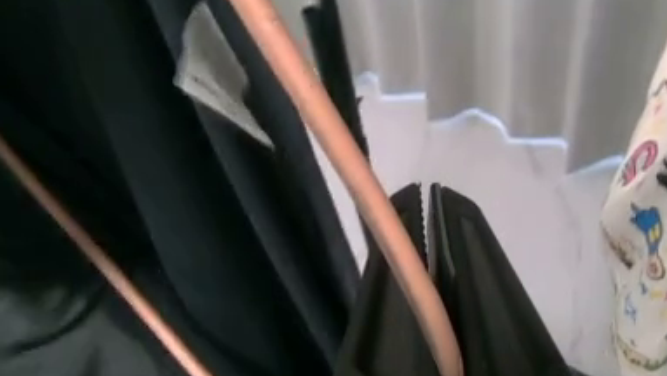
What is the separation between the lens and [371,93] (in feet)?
5.496

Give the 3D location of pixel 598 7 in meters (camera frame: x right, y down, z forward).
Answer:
(0.517, -0.352, 1.068)

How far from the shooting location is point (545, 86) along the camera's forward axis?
4.281 feet

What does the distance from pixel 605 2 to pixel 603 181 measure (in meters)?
0.436

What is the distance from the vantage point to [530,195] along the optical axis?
1322 mm

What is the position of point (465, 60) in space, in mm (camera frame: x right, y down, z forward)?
(339, -326, 1423)

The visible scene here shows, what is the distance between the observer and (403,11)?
143.0 centimetres

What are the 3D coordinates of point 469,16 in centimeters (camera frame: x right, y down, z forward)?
(32.4, -40.8, 133.1)

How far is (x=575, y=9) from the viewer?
113.1 centimetres

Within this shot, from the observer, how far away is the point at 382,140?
5.095ft

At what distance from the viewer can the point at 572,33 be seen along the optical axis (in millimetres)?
1181

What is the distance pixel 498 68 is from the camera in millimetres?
1370

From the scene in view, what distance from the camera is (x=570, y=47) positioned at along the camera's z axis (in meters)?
1.208
